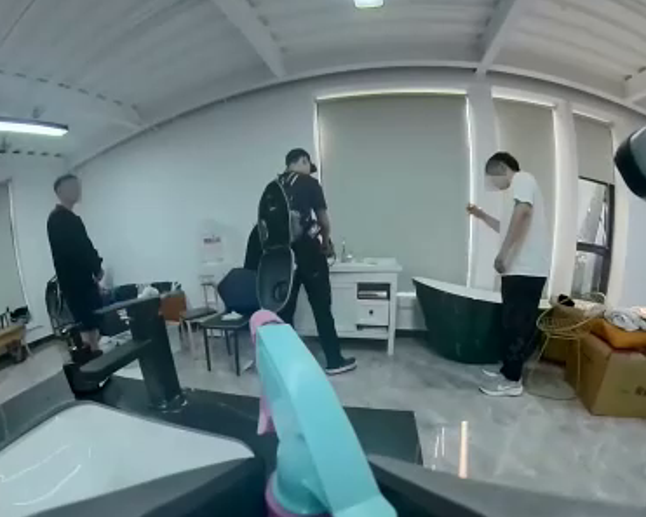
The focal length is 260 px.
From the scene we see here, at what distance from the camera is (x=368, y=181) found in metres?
2.68

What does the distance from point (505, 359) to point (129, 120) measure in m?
4.31

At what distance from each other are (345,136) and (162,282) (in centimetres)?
275.0

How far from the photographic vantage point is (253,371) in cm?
192.4

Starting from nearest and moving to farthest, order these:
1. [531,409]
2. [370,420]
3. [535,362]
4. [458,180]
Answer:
[370,420], [531,409], [535,362], [458,180]

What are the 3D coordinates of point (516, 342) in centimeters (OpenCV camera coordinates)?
(129.2, 48.0, 148.4)

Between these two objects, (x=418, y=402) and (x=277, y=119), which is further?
(x=277, y=119)

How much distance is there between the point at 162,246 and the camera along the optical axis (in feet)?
9.92

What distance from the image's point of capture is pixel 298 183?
1758mm

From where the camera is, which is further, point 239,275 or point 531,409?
point 239,275

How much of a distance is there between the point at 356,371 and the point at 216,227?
2141 millimetres

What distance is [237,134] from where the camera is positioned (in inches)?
109.19

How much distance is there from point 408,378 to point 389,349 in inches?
18.13

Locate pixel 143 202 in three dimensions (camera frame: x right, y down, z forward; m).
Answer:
(-2.250, -0.821, 3.022)

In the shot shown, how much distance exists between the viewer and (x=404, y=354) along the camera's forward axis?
2.18 meters

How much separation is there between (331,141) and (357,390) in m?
2.35

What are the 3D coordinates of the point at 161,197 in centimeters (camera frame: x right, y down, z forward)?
(-195.1, -83.5, 297.5)

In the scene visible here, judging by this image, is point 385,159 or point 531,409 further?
point 385,159

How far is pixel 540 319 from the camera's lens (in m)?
1.73

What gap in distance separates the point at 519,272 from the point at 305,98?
246.8 centimetres

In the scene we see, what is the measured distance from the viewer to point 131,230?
10.147 feet

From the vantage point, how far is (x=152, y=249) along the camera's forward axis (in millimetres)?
3060

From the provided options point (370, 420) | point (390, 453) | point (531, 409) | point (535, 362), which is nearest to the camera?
point (390, 453)
